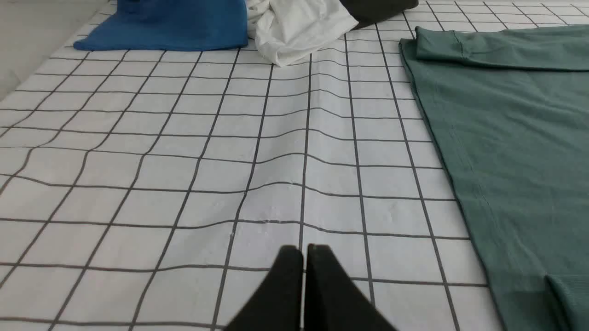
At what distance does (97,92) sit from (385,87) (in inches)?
12.56

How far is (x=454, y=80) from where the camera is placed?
1.545 feet

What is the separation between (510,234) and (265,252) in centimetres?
17.4

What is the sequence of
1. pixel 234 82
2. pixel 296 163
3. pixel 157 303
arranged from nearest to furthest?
pixel 157 303
pixel 296 163
pixel 234 82

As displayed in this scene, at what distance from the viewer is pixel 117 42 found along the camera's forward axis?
0.55 meters

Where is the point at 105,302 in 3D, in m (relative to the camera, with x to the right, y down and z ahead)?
(-0.118, 0.081, 0.258)

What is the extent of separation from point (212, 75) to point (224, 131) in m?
0.12

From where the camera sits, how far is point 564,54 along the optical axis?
0.51 m

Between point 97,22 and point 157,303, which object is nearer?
point 157,303

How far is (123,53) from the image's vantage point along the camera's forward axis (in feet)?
1.76

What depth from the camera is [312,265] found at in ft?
0.33

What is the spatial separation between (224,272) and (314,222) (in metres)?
0.07

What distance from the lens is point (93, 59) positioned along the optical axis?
52.2 centimetres

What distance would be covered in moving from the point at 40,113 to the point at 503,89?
48.6cm

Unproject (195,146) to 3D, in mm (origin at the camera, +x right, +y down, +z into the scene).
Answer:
(-93, -22, 384)

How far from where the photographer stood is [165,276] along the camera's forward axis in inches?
10.35

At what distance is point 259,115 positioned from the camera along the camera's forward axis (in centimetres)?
42.7

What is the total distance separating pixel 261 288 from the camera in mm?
90

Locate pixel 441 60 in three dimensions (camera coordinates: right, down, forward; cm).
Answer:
(17.5, -13.3, 50.3)

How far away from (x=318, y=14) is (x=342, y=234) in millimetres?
365

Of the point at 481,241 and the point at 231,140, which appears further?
the point at 231,140

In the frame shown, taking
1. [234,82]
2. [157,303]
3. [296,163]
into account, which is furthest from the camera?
[234,82]
